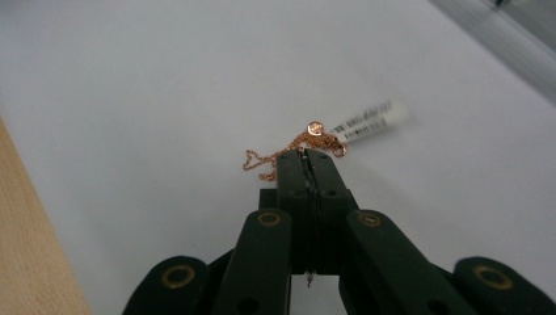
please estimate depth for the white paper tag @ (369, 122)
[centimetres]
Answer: 12.9 centimetres
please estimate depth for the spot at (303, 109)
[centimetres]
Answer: 13.2 centimetres
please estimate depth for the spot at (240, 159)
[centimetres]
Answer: 12.8 centimetres
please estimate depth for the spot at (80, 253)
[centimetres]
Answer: 12.2 centimetres
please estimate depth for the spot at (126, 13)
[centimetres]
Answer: 15.5 centimetres
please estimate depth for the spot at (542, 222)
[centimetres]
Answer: 11.3 centimetres
